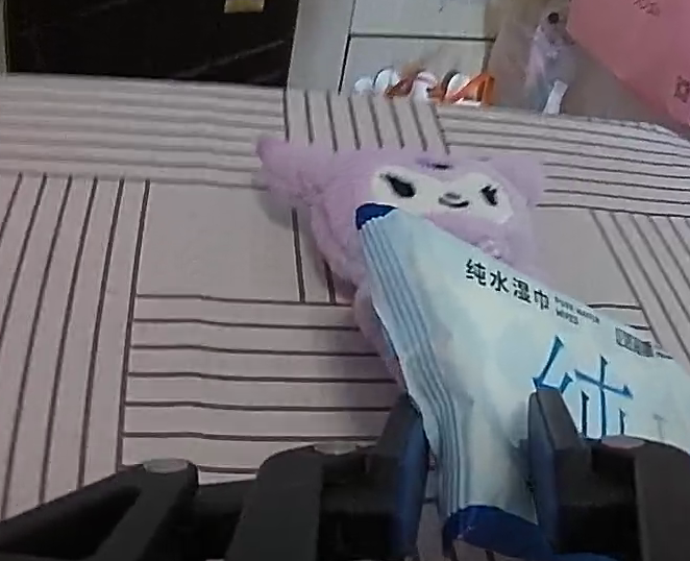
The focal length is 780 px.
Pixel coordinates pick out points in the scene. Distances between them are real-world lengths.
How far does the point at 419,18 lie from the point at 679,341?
1003 millimetres

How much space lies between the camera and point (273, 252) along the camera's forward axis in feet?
0.886

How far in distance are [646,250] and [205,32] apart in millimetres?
676

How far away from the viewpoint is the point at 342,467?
0.110m

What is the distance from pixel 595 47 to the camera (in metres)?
0.958

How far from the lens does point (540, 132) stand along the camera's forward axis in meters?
0.366

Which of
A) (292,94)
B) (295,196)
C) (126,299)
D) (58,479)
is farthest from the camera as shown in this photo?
(292,94)

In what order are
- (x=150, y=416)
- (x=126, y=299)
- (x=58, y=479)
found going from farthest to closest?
(x=126, y=299) > (x=150, y=416) > (x=58, y=479)

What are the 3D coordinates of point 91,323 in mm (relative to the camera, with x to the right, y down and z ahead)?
(-79, 14, 233)

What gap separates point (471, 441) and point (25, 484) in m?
0.120

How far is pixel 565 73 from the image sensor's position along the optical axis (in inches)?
44.37

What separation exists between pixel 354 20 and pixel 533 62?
283 millimetres

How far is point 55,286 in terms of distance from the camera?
0.241 m

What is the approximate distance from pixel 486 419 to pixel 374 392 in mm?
86

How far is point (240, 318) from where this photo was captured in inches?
9.67

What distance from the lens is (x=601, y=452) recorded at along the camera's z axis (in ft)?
0.360

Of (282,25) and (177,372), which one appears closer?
(177,372)

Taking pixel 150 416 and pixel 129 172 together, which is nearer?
pixel 150 416

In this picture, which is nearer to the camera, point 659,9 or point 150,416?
point 150,416

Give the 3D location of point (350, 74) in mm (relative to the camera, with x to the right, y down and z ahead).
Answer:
(5, -328, 1217)

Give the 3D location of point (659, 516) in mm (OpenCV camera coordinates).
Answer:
(36, 28, 83)

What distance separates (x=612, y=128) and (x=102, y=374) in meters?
0.286

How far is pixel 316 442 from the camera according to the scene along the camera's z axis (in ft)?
0.706
